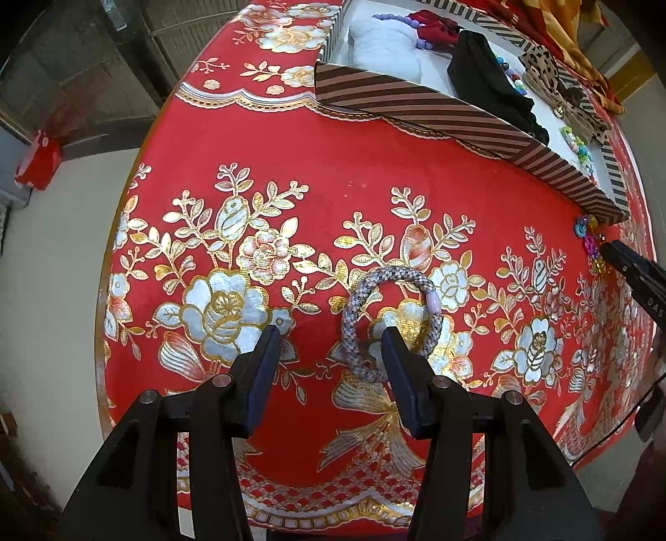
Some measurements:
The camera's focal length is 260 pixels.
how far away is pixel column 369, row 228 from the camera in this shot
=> approx. 136 mm
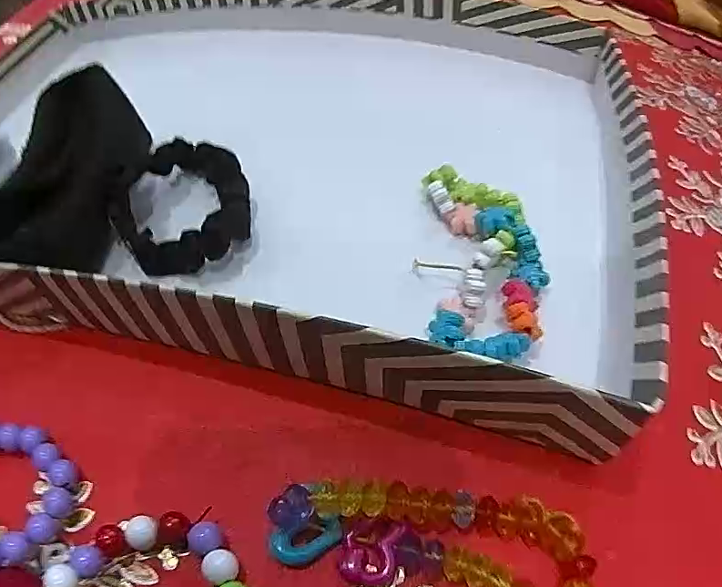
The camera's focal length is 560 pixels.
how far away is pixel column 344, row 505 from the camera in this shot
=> approx. 133 mm
